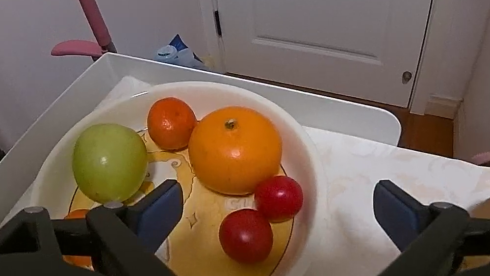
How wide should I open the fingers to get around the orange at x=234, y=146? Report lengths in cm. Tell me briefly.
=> For the orange at x=234, y=146, the width is 5.8 cm.
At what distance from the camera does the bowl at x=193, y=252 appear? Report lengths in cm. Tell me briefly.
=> Along the camera's viewing axis, the bowl at x=193, y=252 is 21.0 cm out.
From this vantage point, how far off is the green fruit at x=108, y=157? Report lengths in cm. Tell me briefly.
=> The green fruit at x=108, y=157 is at a depth of 20.9 cm.
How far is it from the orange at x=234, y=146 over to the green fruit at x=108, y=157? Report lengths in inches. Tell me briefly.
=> Straight-line distance, the orange at x=234, y=146 to the green fruit at x=108, y=157: 3.2 in.
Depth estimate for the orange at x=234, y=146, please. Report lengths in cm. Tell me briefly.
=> Measured from the camera, the orange at x=234, y=146 is 21.6 cm away.
